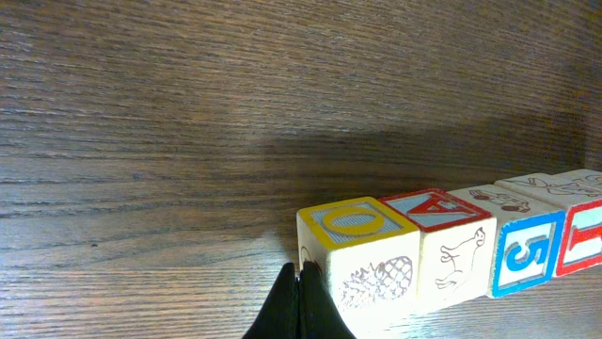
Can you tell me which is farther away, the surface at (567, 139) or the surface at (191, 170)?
surface at (567, 139)
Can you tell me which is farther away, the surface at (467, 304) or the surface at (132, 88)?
surface at (467, 304)
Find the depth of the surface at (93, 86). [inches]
3.2
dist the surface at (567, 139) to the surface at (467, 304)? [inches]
3.7
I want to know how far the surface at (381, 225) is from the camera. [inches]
3.7
